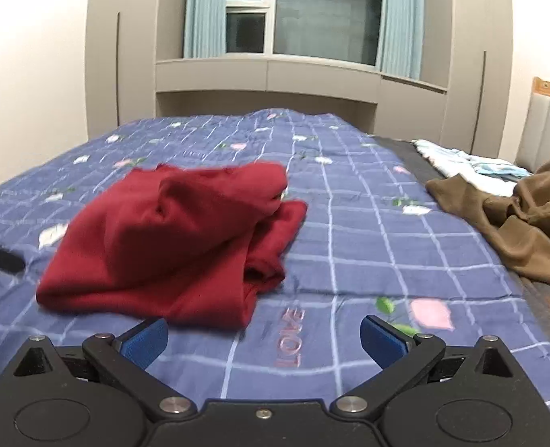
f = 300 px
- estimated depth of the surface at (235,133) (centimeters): 94.1
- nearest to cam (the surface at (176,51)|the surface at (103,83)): surface at (103,83)
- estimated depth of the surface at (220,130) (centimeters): 98.2
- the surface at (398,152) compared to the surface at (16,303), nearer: surface at (16,303)
